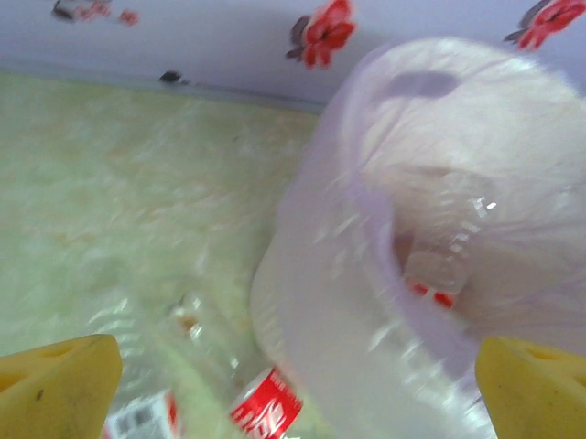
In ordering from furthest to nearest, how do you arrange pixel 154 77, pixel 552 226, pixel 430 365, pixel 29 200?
pixel 154 77 > pixel 29 200 > pixel 552 226 > pixel 430 365

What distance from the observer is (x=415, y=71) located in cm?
25.6

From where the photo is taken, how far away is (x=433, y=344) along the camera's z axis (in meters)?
0.14

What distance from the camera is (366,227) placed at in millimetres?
153

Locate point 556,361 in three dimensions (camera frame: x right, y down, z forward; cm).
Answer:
(5.5, 3.0, 7.4)

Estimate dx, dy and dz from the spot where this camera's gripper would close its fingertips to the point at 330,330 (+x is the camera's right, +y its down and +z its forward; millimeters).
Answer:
(17, 23, 76)

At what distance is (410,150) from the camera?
13.88 inches

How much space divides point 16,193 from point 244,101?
1.047ft

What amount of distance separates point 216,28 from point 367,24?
20.6 cm

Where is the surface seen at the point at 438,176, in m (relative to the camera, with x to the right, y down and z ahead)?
(0.149, -0.044, 0.368)

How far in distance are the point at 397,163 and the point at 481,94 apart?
0.10m

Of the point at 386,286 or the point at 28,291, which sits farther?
the point at 28,291

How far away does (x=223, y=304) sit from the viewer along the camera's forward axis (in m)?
0.42

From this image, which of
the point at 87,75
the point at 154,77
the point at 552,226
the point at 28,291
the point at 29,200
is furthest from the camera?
the point at 154,77

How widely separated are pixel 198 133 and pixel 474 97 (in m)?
0.35

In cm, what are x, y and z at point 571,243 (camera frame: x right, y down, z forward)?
(23.7, 2.1, 30.3)

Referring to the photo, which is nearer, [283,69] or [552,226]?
[552,226]

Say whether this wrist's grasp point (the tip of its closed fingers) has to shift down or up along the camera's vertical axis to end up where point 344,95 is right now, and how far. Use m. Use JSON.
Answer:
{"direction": "up", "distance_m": 0.097}

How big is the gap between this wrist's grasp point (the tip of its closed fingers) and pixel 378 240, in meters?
0.07

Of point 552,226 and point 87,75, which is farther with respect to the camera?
point 87,75

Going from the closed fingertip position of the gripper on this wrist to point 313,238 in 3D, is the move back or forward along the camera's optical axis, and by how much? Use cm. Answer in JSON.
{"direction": "forward", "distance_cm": 7.9}

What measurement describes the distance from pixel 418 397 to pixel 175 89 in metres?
0.52

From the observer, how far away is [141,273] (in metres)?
0.40

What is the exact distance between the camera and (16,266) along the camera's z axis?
36.6 cm

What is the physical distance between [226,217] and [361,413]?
0.33 meters

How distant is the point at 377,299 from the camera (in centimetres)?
14.6

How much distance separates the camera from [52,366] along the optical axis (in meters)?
0.07
